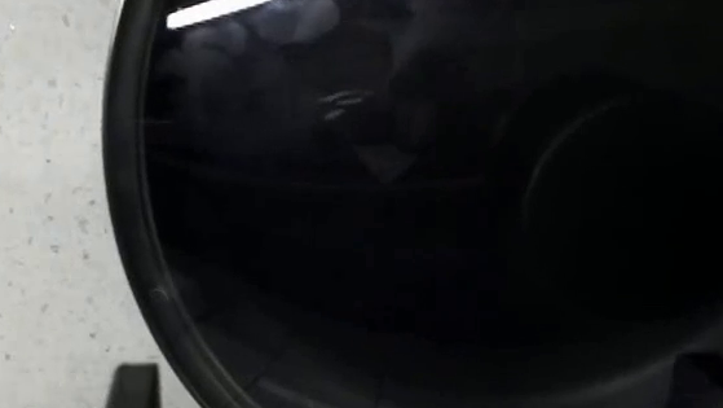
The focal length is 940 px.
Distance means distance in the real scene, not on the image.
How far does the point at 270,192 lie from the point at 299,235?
1.9cm

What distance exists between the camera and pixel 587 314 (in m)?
0.361

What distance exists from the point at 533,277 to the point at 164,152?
14.2cm

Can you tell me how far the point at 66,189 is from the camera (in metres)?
0.341

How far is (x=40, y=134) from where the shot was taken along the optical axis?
33.4 cm

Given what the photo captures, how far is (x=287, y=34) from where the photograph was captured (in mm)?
320

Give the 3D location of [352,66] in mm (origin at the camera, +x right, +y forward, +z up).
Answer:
(-4, 328, 46)

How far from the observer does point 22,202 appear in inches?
13.42

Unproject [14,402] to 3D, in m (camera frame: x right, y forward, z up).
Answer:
(-0.140, 0.364, -0.080)

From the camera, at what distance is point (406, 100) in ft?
1.097

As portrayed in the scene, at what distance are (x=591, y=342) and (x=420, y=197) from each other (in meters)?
0.086

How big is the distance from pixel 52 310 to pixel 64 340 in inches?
0.53

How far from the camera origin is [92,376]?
1.194 feet

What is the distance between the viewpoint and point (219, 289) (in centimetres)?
33.6

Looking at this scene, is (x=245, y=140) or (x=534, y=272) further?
(x=534, y=272)

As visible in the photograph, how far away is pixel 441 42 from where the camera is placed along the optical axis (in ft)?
1.087

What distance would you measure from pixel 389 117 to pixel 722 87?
111 millimetres

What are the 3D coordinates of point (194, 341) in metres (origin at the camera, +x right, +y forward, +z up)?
(-0.058, 0.322, -0.048)

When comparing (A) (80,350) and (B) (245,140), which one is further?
(A) (80,350)

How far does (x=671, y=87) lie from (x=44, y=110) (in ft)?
0.714

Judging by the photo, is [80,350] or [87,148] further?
[80,350]
